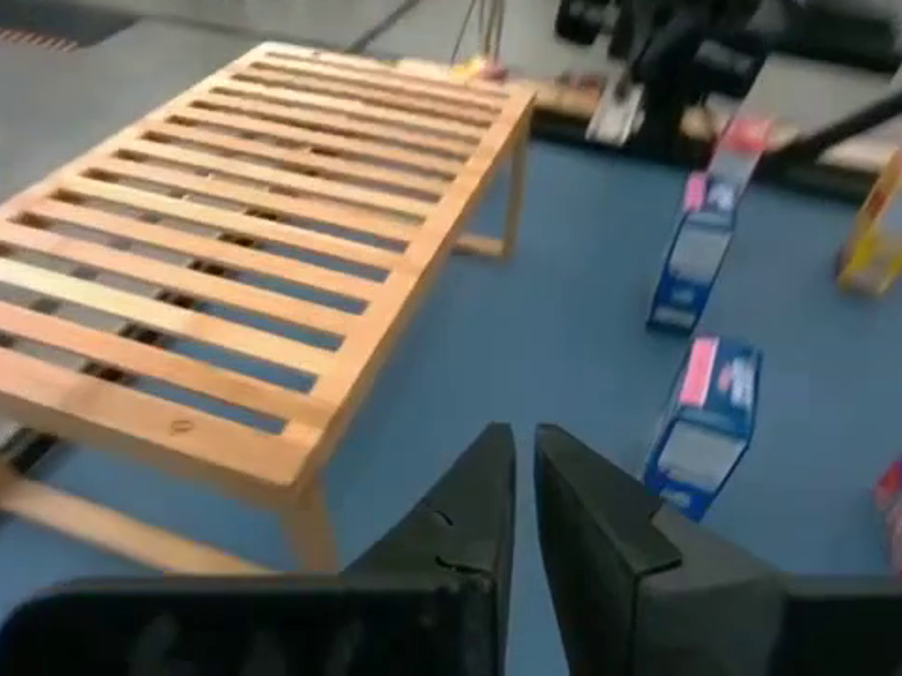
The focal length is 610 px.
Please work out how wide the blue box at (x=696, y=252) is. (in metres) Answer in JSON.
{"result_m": 0.042}
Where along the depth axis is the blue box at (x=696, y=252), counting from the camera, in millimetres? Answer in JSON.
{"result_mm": 482}
